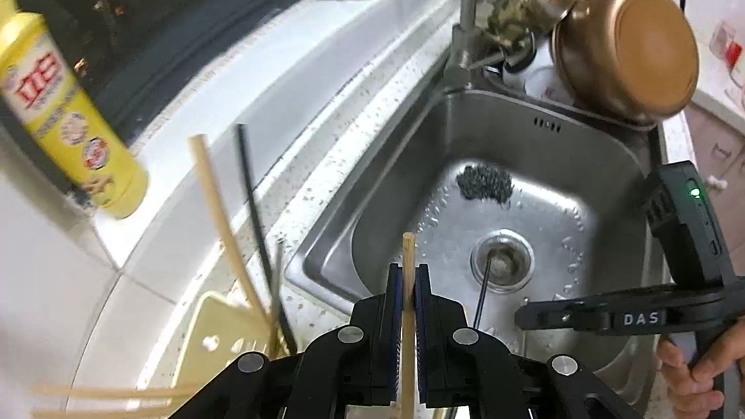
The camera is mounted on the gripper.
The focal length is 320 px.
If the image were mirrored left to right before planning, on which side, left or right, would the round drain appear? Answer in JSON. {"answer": "left"}
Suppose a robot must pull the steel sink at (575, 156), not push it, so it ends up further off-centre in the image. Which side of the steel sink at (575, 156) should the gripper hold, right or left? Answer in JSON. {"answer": "right"}
